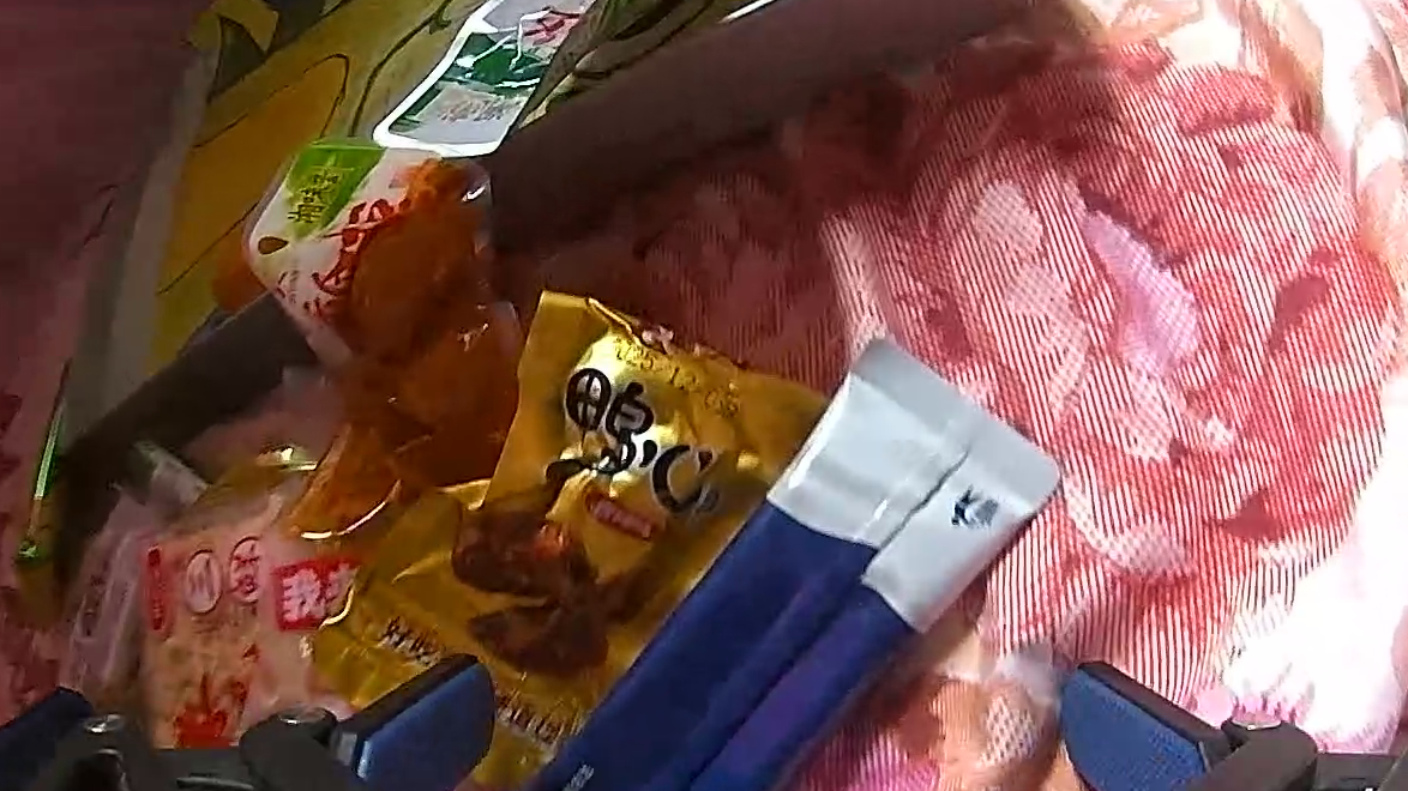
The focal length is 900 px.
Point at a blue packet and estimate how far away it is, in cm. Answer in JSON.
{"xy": [896, 424], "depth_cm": 16.7}
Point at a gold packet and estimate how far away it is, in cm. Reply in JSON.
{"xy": [643, 452], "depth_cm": 16.4}
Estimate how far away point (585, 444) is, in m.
0.16
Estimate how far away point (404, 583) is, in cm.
15.7
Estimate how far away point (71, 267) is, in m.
0.37
